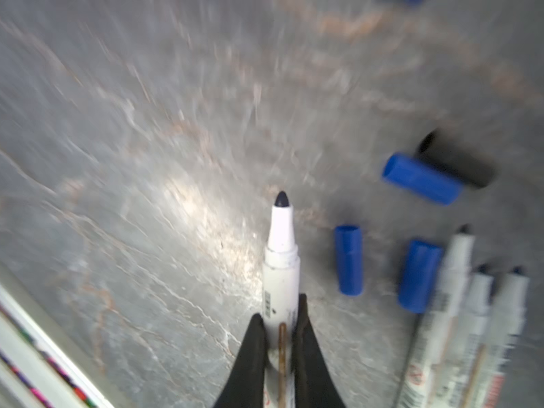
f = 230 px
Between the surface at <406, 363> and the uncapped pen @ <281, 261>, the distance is 12.1 cm.
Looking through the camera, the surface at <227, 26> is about 12.7 cm away.
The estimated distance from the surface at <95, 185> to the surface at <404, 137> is 18.9 cm.
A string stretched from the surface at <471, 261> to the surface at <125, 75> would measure 22.4 cm.
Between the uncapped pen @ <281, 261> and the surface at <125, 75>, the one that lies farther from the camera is the surface at <125, 75>.
